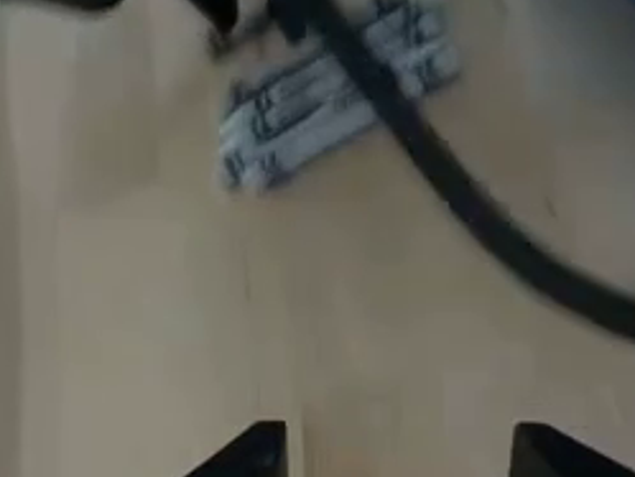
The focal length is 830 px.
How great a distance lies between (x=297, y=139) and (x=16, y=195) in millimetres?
134

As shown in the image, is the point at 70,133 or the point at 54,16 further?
the point at 54,16

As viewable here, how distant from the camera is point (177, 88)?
0.335 meters

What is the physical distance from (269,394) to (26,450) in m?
0.097

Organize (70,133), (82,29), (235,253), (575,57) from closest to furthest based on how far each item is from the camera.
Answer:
(575,57) → (235,253) → (70,133) → (82,29)

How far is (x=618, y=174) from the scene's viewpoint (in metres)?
0.239

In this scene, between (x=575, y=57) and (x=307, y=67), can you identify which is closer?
(x=575, y=57)

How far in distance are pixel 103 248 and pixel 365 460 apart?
0.454ft

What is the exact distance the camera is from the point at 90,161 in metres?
0.339

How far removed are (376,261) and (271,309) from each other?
3.8 centimetres

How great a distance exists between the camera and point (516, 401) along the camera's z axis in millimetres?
222

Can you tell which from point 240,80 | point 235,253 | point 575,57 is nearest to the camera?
point 575,57

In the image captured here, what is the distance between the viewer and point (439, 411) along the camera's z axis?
0.230 metres

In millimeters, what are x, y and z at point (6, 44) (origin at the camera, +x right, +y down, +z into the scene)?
(-146, -90, 400)

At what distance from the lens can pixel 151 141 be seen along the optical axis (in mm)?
328

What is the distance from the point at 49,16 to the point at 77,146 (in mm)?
84

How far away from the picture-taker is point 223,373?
0.267 m

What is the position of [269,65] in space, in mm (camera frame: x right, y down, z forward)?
(-18, -63, 314)

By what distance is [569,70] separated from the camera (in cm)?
26.2

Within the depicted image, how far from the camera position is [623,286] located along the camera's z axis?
0.224m

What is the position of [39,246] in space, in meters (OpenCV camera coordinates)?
(-0.110, 0.004, 0.331)

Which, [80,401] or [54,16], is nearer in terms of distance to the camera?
[80,401]

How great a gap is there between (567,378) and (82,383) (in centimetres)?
16.7
